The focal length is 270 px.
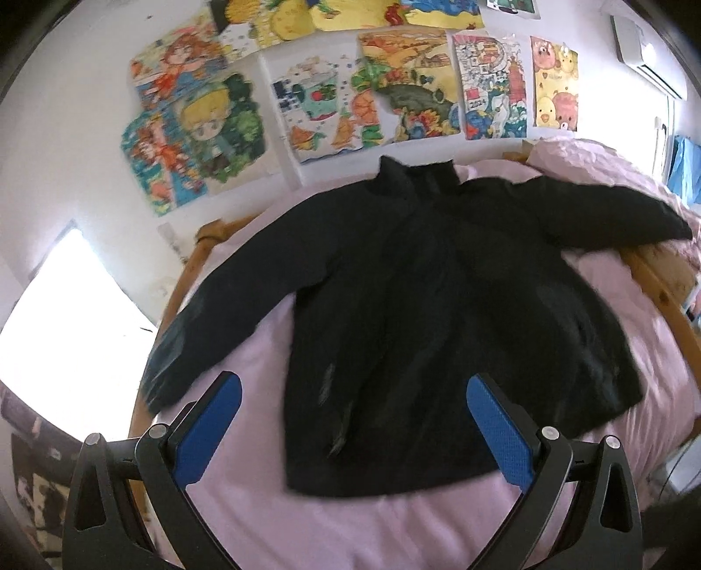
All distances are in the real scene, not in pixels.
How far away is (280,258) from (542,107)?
3.266 feet

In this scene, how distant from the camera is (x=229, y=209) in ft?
2.62

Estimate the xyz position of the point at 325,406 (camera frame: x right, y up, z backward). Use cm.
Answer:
(-2.9, -12.6, -27.7)

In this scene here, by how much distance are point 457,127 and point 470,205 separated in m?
0.33

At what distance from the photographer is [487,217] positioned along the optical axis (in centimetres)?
52.9

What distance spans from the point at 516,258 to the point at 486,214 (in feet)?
0.49

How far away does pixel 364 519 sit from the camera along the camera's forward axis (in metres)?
0.20

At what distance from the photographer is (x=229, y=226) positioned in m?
0.81

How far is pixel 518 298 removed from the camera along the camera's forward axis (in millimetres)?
349

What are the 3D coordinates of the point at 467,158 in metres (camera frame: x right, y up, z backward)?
(0.379, 0.439, -0.754)

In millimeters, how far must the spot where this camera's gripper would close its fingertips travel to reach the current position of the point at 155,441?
96

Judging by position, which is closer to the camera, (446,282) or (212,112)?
(446,282)

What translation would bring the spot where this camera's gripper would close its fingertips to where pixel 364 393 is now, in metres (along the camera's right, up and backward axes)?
(0.013, -0.077, -0.154)

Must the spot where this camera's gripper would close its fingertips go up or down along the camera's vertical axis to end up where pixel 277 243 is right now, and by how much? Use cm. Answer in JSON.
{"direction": "up", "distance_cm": 12.9}

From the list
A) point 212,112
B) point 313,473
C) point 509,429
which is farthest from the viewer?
point 212,112

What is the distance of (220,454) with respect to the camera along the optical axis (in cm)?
25.7

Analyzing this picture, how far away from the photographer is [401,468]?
0.21 m

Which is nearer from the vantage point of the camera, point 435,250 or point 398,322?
point 398,322

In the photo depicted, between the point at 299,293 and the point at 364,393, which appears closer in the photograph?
the point at 364,393

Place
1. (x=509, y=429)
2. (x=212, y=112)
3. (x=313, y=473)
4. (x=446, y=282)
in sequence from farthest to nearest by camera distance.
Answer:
(x=212, y=112), (x=446, y=282), (x=313, y=473), (x=509, y=429)

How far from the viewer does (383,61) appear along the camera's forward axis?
0.53 metres

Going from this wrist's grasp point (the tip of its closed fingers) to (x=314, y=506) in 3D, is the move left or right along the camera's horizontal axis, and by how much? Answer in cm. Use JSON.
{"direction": "left", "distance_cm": 3.9}

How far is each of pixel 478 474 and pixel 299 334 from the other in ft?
0.99

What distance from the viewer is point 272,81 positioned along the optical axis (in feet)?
1.79

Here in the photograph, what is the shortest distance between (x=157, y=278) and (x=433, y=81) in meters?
1.27

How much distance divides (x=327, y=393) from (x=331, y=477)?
0.10 meters

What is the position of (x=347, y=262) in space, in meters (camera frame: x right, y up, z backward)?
(-0.009, 0.056, -0.512)
